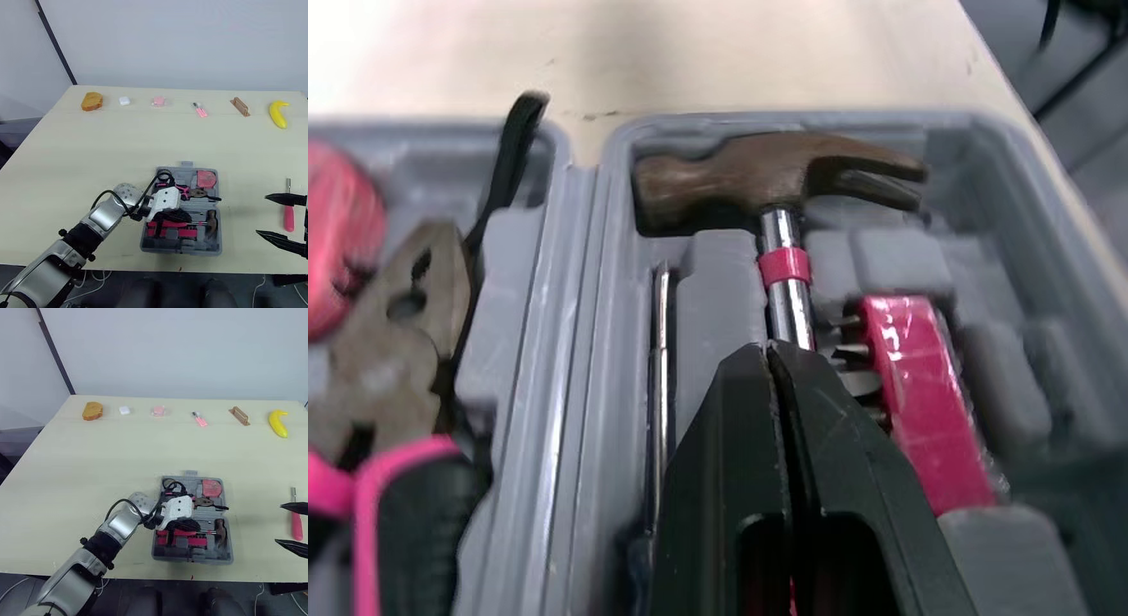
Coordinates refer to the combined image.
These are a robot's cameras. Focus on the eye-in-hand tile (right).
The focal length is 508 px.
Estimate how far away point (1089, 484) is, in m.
0.10
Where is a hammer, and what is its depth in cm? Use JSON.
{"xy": [768, 179], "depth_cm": 12.8}
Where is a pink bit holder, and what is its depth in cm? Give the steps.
Pixel: (915, 384)
Endpoints: (887, 297), (961, 507)
Apparent span = √((961 - 887)² + (507 - 297)²) = 223 px
True span ≈ 4.4 cm
Distance from the camera = focal length · true span / apparent span = 508 · 4.4 / 223 = 10.0 cm
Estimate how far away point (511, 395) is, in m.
0.09
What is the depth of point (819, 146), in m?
0.13
